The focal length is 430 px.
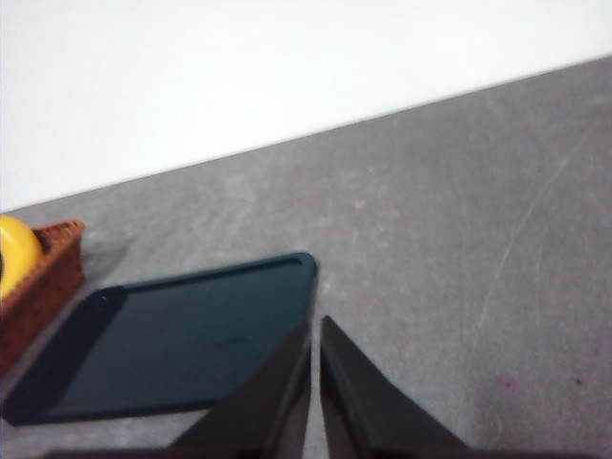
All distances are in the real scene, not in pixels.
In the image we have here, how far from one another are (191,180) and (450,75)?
17.61 inches

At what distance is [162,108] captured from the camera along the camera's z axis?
29.04 inches

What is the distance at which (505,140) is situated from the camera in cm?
51.1

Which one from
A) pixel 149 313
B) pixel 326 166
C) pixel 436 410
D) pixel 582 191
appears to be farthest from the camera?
pixel 326 166

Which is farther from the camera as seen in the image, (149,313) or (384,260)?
(149,313)

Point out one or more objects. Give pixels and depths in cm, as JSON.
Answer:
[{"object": "dark tray", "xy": [181, 349], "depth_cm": 36.8}]

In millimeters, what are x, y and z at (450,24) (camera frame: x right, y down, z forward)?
(210, -298, 625)

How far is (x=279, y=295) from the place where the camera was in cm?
38.8

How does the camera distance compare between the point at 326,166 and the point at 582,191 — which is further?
the point at 326,166

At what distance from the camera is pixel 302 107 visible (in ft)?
2.336

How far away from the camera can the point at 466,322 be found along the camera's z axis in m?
0.303

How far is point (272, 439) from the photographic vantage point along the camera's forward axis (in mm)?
70

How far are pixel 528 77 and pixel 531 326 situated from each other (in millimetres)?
511

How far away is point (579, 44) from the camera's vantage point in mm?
622

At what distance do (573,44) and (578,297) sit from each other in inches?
19.79

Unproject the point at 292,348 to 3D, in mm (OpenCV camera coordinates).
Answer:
(-3, 28, 101)

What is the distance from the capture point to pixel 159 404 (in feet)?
1.045

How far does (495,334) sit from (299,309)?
152mm
